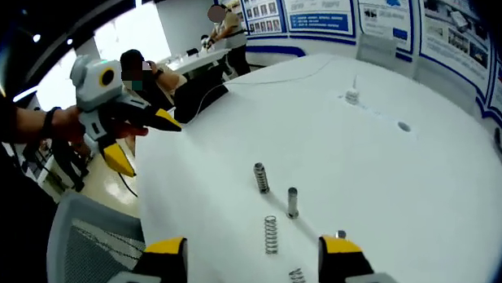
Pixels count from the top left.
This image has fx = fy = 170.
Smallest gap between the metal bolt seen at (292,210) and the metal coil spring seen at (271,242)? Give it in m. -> 0.017 m
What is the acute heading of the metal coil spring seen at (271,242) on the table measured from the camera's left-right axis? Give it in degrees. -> 87°
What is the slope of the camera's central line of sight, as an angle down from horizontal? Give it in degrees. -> 37°
